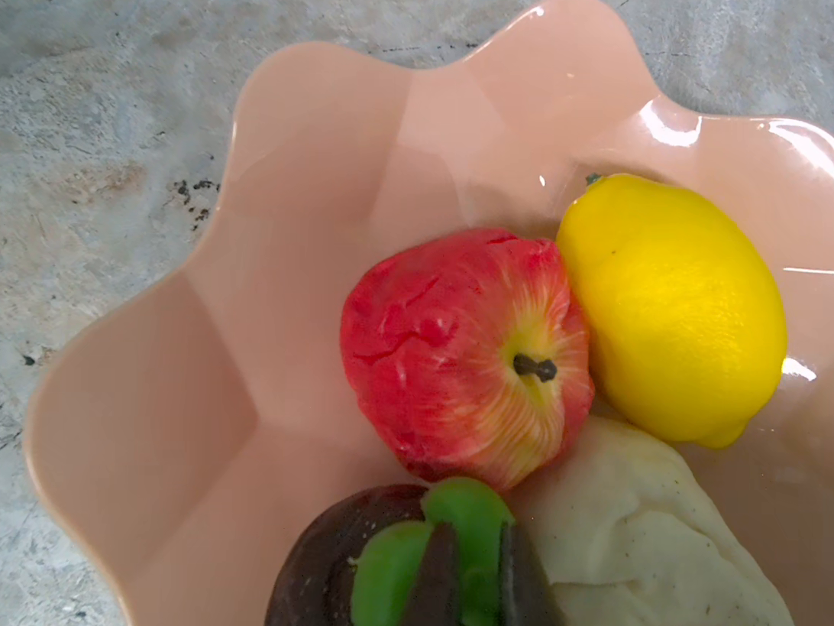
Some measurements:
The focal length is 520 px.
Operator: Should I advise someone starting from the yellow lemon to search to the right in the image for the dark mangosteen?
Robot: No
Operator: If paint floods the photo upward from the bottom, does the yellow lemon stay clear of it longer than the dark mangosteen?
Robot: Yes
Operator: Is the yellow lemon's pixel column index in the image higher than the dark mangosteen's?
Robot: Yes
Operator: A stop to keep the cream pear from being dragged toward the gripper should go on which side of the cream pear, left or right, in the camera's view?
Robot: Left
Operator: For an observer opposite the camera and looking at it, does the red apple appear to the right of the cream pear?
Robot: Yes
